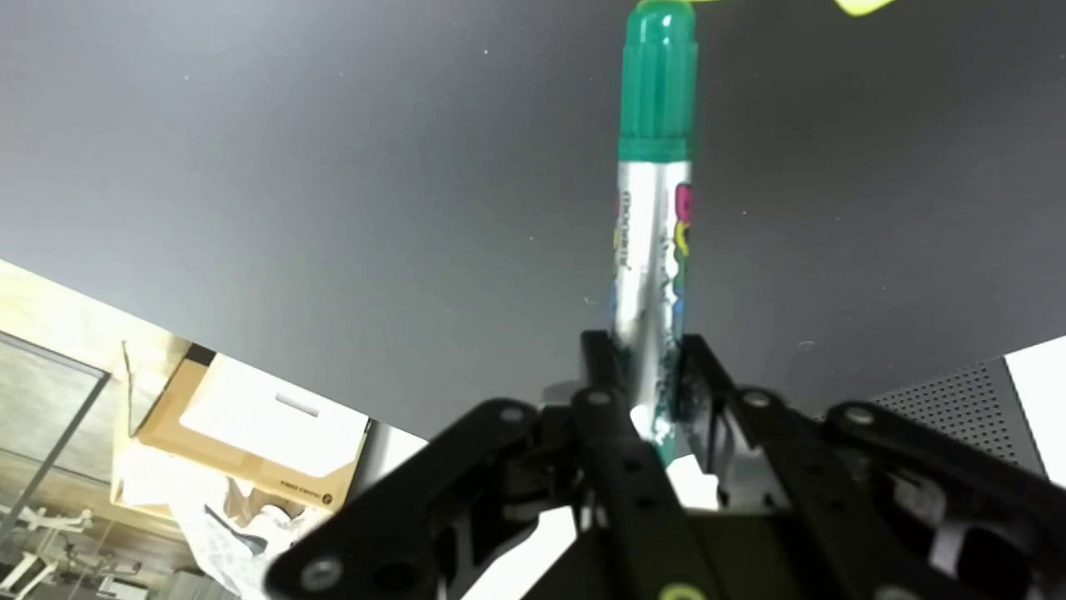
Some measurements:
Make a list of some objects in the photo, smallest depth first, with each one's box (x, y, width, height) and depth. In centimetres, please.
- cardboard box: [180, 355, 188, 123]; 151.7 cm
- cardboard box: [112, 344, 253, 172]; 157.8 cm
- white plastic bag: [168, 462, 160, 138]; 222.7 cm

